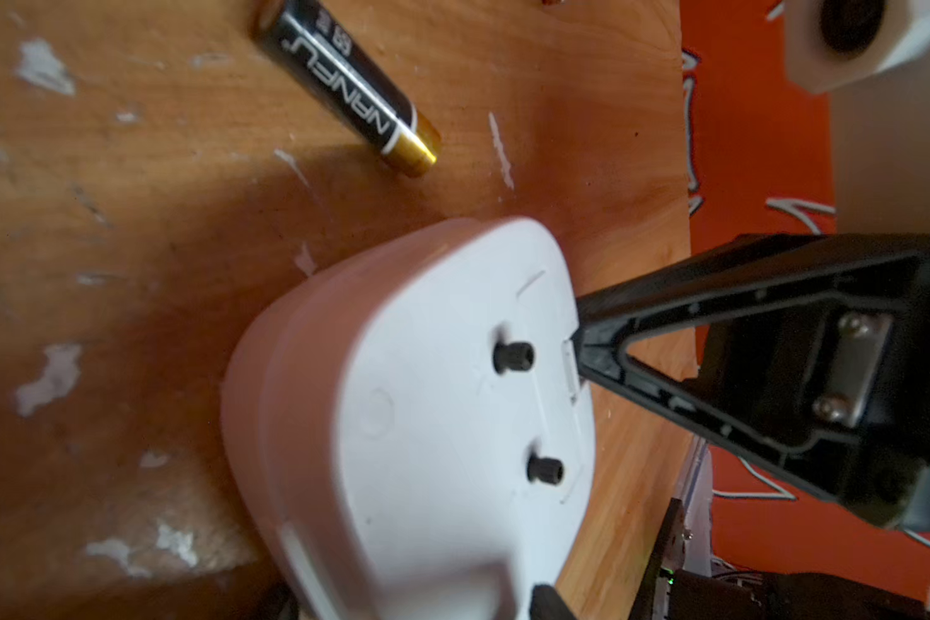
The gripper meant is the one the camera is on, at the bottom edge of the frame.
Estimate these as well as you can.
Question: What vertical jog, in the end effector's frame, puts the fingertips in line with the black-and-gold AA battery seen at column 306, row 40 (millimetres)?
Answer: It's 104 millimetres up in the gripper's frame.

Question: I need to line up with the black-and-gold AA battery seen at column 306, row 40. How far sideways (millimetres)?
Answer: About 22 millimetres left.

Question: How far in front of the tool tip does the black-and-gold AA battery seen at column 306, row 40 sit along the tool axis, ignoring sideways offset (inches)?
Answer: Approximately 1.6 inches.

